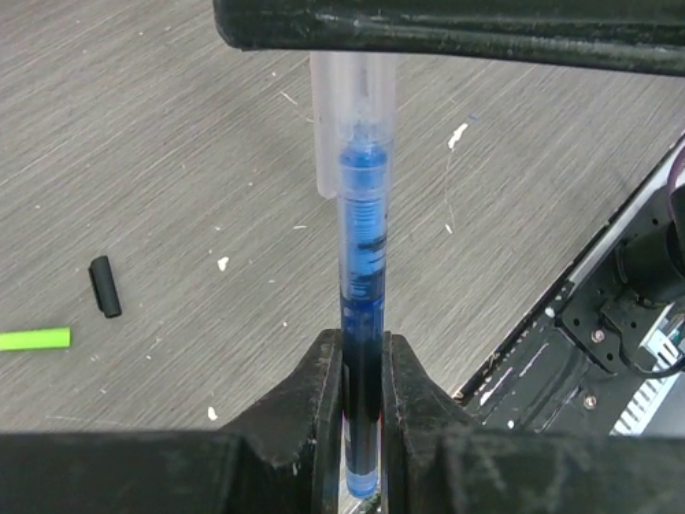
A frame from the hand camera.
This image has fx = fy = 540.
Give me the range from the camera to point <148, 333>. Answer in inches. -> 14.5 in
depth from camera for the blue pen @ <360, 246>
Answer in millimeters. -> 102 mm
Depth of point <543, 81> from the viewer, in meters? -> 0.524 m
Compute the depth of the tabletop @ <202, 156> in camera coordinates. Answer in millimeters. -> 419 mm
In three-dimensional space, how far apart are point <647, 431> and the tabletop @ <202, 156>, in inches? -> 16.7 in
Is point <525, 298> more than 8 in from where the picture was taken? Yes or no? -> yes
